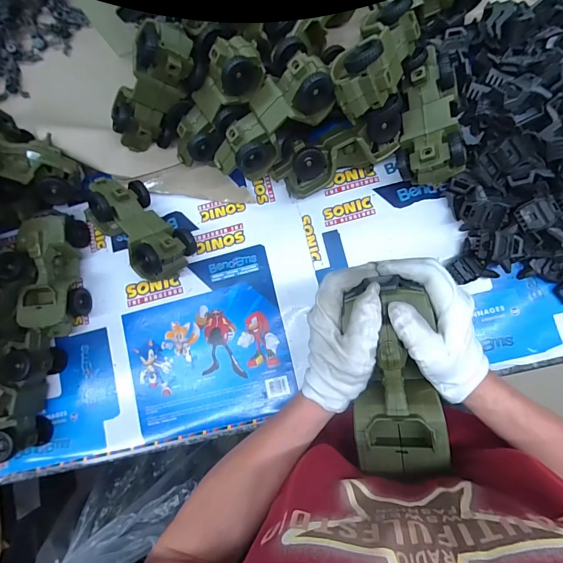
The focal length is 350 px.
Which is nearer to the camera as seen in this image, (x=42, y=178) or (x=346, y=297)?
(x=346, y=297)

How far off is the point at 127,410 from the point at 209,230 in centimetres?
31.6

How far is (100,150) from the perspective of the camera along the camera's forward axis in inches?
23.11

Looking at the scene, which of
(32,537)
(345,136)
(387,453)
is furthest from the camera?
(32,537)

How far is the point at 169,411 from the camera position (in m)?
0.543

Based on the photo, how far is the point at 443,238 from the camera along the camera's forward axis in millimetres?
515

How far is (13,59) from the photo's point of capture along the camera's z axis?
63.5cm

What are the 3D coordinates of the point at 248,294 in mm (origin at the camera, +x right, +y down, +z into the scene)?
(-52, 21, 547)

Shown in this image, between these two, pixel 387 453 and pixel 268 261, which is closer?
pixel 387 453

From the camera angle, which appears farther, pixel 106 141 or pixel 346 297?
pixel 106 141

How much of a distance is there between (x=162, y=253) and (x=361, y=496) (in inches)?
15.28

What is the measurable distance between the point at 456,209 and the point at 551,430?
1.016 ft

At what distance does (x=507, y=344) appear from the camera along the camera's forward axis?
0.490 m

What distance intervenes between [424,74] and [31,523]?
59.63 inches

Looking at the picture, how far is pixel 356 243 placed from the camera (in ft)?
1.765

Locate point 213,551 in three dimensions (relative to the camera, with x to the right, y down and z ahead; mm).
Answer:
(-57, 225, 289)

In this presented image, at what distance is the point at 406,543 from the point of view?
0.619 feet

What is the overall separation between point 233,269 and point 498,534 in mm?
447

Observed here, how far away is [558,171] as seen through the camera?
454mm

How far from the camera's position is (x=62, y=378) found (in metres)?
0.570

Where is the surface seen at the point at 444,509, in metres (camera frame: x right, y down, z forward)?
(0.104, 0.146, 0.221)

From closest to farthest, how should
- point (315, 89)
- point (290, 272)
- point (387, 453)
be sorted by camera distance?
point (387, 453) → point (315, 89) → point (290, 272)

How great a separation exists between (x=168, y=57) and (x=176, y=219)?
22.9 centimetres
